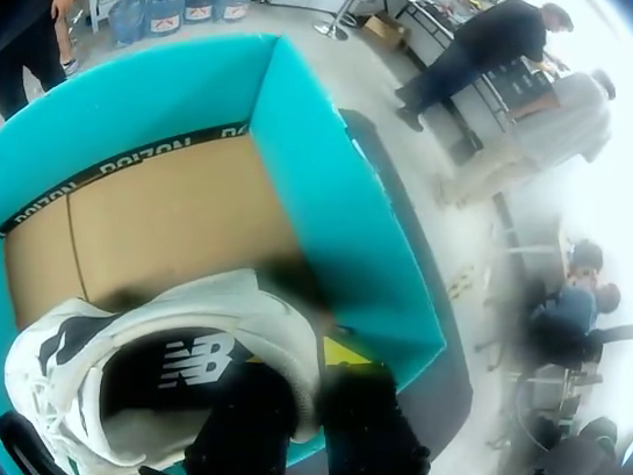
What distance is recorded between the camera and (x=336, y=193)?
19.1 centimetres

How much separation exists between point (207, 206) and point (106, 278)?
142mm

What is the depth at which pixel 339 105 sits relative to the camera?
1.508 m

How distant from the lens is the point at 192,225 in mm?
238

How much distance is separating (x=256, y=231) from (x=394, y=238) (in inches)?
6.31

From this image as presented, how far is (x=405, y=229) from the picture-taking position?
1.181 ft

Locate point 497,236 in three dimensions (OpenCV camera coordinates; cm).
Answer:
(183.1, -3.5, 198.4)

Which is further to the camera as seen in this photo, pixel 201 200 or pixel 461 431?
pixel 461 431

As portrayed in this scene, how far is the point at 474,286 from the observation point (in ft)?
5.362

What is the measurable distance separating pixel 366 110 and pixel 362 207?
172.7 cm

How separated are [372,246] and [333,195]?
0.169 feet

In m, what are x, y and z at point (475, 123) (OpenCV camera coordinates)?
(1.653, -1.203, 1.955)

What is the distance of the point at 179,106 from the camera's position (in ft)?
0.611

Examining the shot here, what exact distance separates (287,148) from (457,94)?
279.4 centimetres

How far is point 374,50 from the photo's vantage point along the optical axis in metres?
1.949

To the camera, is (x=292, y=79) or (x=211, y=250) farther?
(x=211, y=250)

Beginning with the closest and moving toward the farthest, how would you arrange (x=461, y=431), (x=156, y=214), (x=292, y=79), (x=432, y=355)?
(x=432, y=355)
(x=292, y=79)
(x=156, y=214)
(x=461, y=431)

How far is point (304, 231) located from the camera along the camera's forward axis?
25.8 cm

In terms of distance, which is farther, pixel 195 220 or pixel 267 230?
pixel 267 230

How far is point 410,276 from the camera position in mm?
152

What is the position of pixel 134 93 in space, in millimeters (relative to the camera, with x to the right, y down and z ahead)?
(-153, -125, 137)

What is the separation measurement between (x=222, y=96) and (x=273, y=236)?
16.3 cm

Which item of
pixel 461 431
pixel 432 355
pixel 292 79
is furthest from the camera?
pixel 461 431
